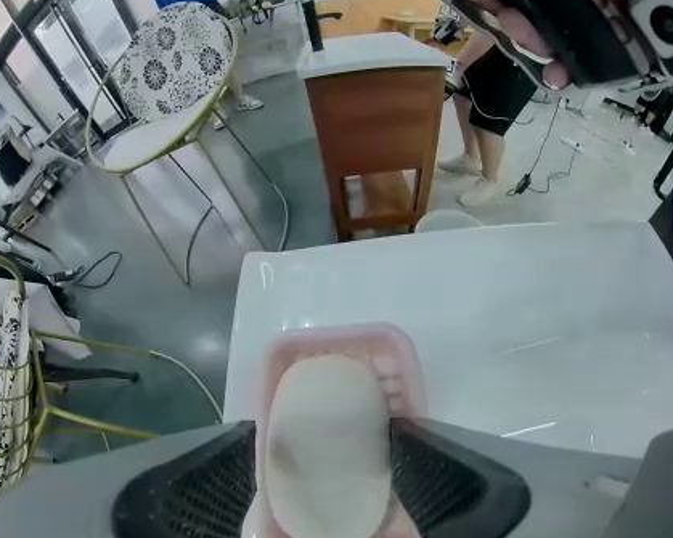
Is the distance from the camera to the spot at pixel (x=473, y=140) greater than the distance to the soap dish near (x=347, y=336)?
yes
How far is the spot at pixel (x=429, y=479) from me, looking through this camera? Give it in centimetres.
Depth: 5.7 centimetres.
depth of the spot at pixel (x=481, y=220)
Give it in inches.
It's 47.0 inches away.
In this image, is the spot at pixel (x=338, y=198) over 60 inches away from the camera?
no
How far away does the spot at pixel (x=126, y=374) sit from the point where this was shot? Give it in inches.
23.3 inches.
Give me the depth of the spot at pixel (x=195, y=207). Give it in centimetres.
Estimated at 108.7 centimetres.
